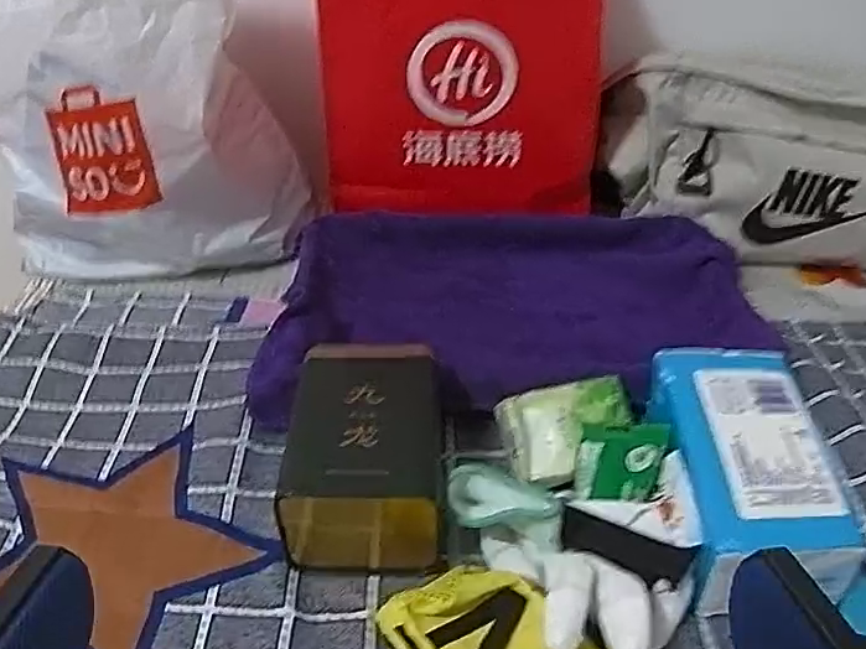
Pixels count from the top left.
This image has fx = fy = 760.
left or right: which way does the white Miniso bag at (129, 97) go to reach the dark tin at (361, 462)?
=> right
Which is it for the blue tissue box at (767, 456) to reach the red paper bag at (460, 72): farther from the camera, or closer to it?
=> farther
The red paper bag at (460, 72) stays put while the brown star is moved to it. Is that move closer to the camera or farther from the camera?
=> farther
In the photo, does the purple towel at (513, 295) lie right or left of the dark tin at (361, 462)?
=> right
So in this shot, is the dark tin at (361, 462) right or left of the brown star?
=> right
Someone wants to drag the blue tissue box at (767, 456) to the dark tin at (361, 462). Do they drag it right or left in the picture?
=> left
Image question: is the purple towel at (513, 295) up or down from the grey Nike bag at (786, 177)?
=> down
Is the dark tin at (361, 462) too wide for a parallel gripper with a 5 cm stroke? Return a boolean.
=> True
